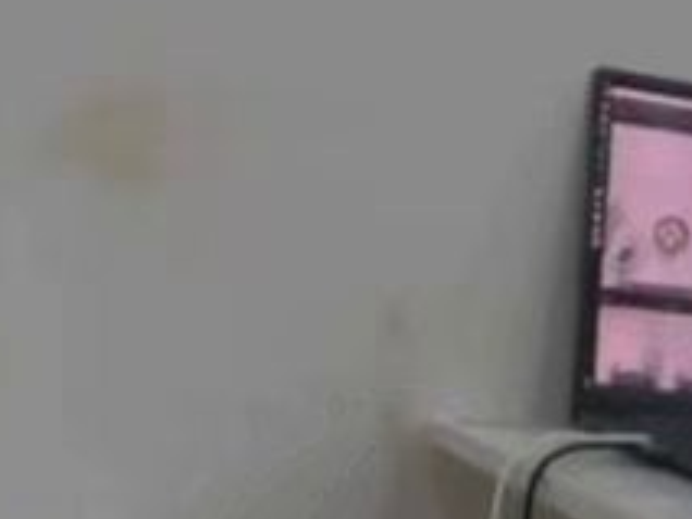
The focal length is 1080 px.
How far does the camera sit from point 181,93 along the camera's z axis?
729 millimetres

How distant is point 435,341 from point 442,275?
4.8cm

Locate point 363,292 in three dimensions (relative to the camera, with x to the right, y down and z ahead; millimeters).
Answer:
(10, 25, 785)

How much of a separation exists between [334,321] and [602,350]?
19.5 centimetres

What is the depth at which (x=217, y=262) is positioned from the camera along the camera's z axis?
2.433 feet

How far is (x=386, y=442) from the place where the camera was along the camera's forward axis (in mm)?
796

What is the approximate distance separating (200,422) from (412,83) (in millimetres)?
283

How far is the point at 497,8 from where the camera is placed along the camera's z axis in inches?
32.32

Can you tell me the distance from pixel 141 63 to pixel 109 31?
30mm

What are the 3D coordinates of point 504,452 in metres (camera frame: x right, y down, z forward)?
(0.096, 0.120, 0.681)

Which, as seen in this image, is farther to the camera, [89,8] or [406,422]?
[406,422]

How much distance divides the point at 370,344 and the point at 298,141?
0.502 feet

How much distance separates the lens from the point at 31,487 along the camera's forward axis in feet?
2.274

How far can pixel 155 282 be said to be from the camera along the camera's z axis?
2.375ft

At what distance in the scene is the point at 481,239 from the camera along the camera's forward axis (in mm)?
820

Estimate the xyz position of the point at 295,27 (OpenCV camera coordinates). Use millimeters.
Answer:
(-38, -156, 760)

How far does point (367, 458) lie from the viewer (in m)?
0.791

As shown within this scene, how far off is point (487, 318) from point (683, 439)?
0.527ft

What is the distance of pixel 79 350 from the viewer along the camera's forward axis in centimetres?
70.5

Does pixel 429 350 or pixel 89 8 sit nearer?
pixel 89 8
